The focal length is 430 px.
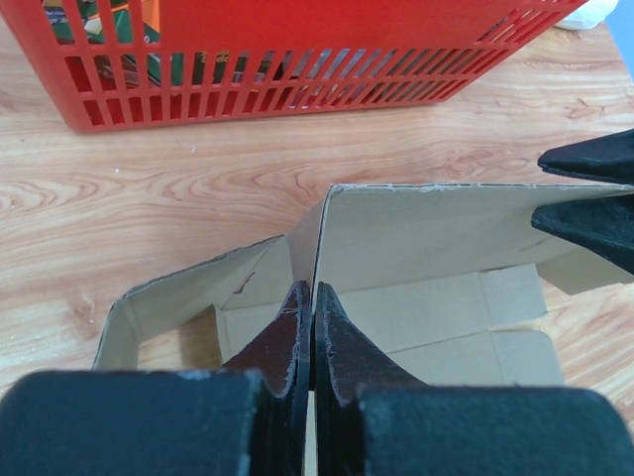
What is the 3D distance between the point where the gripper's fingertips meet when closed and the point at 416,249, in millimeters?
125

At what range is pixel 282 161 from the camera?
396 mm

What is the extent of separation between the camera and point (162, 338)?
12.38 inches

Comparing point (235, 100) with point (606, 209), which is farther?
point (235, 100)

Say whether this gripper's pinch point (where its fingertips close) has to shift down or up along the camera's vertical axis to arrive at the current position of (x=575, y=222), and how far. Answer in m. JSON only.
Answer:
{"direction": "up", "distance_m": 0.026}

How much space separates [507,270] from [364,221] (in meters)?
0.287

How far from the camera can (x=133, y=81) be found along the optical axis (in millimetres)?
284

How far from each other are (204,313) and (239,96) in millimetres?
172

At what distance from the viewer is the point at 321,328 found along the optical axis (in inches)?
4.05

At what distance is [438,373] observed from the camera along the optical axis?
374 mm

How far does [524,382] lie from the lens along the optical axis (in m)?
0.401

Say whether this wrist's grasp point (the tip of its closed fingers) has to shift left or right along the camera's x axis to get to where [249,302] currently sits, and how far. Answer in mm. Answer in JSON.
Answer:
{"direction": "left", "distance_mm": 49}

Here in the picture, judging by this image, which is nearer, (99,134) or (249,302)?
(249,302)

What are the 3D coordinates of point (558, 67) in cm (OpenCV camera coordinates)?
(33.6, -23.7, 59.4)

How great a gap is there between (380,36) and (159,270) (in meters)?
0.240

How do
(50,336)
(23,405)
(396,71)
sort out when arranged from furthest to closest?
1. (396,71)
2. (50,336)
3. (23,405)

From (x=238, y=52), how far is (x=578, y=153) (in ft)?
0.687

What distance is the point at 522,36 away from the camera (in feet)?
1.214

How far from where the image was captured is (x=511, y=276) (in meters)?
0.416

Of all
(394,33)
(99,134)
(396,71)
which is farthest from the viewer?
(396,71)

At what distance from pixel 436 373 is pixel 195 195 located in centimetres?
25.7

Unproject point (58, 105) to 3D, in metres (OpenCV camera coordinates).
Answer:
(-0.174, -0.089, 0.286)

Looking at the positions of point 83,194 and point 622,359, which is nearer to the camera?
point 83,194

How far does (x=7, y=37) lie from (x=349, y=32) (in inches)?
10.85

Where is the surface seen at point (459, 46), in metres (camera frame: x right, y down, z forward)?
(0.118, -0.160, 0.356)

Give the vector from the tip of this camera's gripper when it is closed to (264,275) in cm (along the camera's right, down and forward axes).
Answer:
(-3.1, 0.4, 11.6)

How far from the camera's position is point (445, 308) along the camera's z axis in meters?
0.389
